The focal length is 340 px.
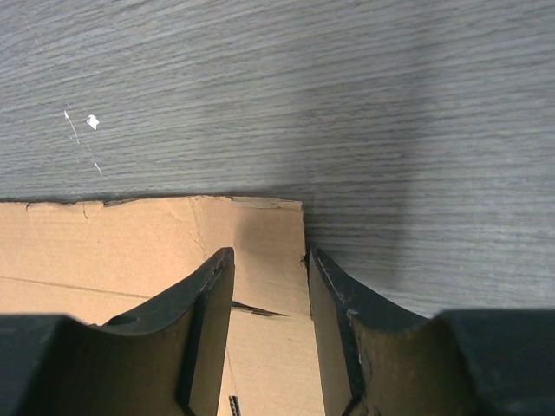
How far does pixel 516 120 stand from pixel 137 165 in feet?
0.532

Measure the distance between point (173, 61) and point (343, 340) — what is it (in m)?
0.135

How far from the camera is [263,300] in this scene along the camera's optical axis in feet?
0.550

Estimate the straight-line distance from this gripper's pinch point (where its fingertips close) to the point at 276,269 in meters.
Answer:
0.014

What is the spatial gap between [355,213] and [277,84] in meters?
0.060

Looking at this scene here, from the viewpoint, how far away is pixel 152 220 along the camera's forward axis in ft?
0.596

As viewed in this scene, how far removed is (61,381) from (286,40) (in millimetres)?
127

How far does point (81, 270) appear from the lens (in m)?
0.218

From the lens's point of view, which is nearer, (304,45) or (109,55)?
(304,45)

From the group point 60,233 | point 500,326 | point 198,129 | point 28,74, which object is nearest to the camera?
point 500,326

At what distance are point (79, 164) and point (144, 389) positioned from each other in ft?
0.561

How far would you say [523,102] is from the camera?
0.349ft

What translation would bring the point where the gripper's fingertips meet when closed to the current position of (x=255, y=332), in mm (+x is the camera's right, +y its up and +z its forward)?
(-7, -45, 28)

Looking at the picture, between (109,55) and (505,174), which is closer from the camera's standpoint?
(505,174)

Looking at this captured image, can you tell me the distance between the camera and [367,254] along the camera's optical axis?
0.142 meters

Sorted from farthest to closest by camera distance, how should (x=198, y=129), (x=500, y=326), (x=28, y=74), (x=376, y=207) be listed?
(x=28, y=74) → (x=198, y=129) → (x=376, y=207) → (x=500, y=326)

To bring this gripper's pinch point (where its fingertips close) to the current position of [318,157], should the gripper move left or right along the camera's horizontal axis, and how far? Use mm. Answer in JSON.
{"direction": "right", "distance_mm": 21}

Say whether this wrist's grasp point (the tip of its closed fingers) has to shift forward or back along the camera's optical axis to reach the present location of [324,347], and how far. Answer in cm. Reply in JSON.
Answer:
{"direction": "back", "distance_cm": 5.3}

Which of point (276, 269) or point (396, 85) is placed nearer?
point (396, 85)

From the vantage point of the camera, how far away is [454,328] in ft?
0.109

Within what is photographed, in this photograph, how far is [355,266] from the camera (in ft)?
0.477

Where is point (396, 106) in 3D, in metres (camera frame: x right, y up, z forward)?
(0.044, 0.038, 0.121)

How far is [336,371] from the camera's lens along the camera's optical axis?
0.077 meters

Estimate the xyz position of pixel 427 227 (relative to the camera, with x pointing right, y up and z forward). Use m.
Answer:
(0.059, -0.006, 0.129)

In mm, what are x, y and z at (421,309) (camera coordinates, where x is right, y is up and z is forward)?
(62, -40, 140)

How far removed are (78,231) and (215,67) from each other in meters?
0.137

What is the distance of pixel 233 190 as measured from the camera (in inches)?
6.18
